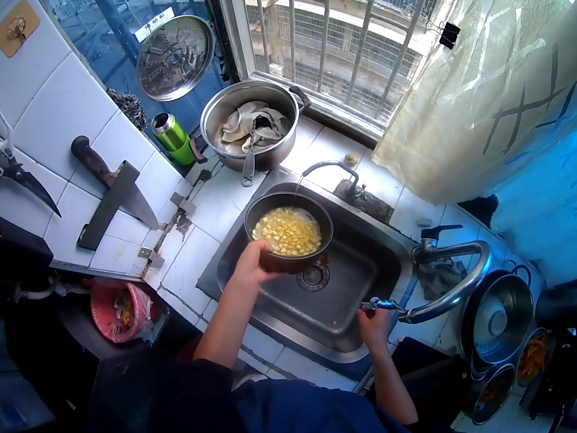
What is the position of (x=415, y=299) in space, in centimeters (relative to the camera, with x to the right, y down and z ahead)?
(33.8, 22.2, 57.3)

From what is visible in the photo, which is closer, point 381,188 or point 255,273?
point 255,273

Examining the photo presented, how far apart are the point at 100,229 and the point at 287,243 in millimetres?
441

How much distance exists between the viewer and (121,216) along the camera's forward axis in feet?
1.506

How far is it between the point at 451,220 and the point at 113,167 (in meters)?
0.876

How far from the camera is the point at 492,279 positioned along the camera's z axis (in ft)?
1.556

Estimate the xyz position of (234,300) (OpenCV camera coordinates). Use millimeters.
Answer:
(-97, 149, 416)

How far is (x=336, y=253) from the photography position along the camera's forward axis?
824 millimetres

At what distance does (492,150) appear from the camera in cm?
32.4

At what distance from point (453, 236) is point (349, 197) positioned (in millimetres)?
353

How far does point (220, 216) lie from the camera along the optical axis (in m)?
0.665

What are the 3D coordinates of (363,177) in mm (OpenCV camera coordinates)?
(213, -113, 679)

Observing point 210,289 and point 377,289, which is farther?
point 377,289

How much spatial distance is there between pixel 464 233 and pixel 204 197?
2.624ft

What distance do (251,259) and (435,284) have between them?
465 millimetres

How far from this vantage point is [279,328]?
58.3cm

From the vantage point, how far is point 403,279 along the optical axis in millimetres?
606

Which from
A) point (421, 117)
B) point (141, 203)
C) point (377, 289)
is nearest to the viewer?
point (421, 117)

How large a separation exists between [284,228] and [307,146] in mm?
265

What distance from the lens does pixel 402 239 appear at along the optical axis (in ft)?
2.059

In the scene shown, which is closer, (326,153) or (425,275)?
(425,275)

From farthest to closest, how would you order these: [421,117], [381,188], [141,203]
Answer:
[381,188], [141,203], [421,117]

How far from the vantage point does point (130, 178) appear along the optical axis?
429 millimetres
